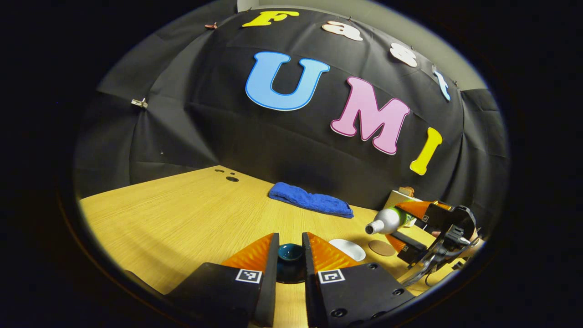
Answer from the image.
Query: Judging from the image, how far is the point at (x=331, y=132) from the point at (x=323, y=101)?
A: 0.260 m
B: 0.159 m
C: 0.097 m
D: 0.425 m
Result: B
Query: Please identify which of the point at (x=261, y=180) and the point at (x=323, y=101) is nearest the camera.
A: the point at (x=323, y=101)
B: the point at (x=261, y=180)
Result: A
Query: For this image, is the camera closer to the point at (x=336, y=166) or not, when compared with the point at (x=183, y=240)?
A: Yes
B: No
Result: B
